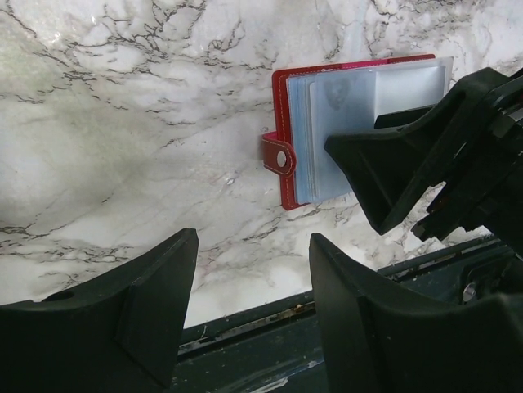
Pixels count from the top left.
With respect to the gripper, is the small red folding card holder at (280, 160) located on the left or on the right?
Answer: right
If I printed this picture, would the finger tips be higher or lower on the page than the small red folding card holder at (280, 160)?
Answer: lower
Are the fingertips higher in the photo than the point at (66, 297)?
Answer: yes
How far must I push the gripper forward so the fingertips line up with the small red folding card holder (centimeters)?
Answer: 6.4 centimeters
